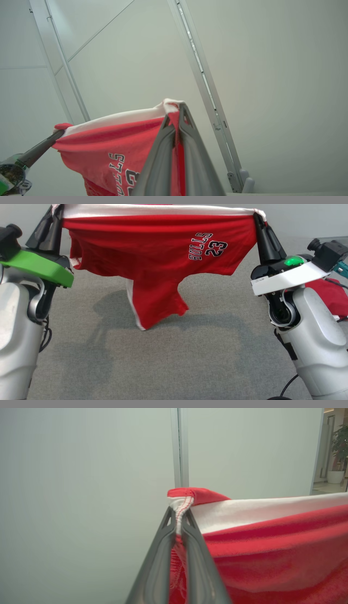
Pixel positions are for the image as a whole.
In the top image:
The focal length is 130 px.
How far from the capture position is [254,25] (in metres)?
0.42

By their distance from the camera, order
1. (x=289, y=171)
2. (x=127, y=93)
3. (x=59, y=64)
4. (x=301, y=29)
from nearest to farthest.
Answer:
(x=301, y=29)
(x=289, y=171)
(x=127, y=93)
(x=59, y=64)

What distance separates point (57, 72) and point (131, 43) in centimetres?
65.2

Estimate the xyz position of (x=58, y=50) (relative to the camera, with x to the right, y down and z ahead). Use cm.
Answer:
(-72.9, -30.2, 82.1)

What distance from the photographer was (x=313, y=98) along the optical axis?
412mm

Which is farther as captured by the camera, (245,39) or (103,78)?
(103,78)

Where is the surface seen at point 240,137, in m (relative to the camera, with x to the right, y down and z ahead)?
(0.262, 0.157, 0.526)

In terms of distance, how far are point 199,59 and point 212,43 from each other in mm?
68

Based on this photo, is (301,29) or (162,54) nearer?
(301,29)

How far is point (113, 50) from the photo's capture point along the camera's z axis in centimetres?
64.2

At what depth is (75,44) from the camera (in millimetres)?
734

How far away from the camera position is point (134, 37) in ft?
1.91

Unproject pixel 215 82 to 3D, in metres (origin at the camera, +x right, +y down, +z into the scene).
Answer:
(0.158, -0.059, 0.510)

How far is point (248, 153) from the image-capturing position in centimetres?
52.8

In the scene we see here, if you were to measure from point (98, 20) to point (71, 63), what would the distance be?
13.36 inches

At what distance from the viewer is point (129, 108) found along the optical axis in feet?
2.26

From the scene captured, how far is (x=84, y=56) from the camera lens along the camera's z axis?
2.416 ft

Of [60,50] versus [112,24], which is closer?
[112,24]

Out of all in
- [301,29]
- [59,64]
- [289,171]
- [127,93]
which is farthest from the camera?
[59,64]

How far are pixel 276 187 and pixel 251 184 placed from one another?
8.8 centimetres

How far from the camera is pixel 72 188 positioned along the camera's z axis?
0.83 metres

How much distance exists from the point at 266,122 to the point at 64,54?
1106mm

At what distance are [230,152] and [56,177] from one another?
997 millimetres
